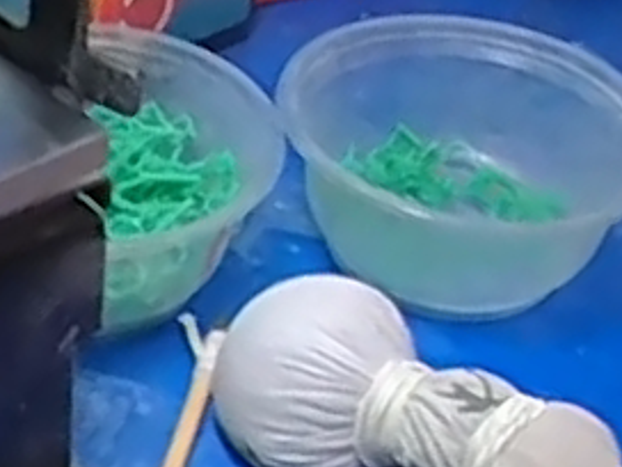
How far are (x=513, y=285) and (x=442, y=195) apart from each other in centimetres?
6.0

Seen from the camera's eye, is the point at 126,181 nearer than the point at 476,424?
No

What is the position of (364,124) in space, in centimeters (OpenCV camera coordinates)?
(2.1, -4.2, 52.9)

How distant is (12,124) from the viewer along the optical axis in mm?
293

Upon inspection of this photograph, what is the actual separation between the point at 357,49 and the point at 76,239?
22.0cm

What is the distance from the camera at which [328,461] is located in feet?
1.307

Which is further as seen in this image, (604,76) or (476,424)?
(604,76)

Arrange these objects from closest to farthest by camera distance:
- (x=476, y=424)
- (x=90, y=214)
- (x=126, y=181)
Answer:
(x=90, y=214), (x=476, y=424), (x=126, y=181)

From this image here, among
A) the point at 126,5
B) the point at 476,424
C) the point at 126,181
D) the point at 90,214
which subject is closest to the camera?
the point at 90,214

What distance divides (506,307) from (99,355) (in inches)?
5.61

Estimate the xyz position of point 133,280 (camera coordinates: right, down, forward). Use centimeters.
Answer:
(-5.7, 1.5, 43.1)

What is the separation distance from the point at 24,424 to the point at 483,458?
4.99 inches

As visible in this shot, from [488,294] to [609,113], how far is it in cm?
8.9

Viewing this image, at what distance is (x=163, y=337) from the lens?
45.5cm

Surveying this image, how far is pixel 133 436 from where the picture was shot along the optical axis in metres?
0.423

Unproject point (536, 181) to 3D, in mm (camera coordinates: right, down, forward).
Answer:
(87, -20, 530)

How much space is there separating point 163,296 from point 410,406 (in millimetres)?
96

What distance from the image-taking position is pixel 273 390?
0.396 m

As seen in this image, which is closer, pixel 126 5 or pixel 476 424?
pixel 476 424

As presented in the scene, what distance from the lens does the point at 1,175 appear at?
10.96 inches

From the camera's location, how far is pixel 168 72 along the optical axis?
1.632 feet

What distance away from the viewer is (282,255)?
50.5 centimetres

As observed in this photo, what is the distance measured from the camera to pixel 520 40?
1.742 ft
